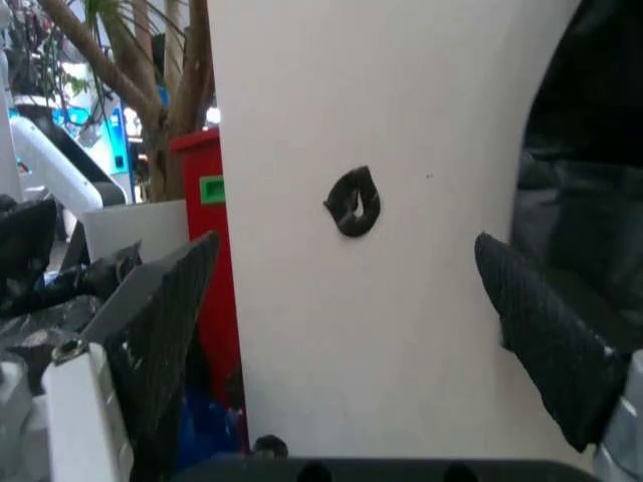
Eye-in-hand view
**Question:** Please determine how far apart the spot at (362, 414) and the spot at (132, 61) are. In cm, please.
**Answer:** 84.1

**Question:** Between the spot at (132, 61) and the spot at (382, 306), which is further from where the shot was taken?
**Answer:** spot at (132, 61)

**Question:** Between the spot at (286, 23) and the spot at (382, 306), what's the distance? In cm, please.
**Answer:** 29.8

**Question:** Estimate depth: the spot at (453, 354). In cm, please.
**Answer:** 41.0

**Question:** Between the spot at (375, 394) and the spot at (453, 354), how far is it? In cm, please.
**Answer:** 11.0

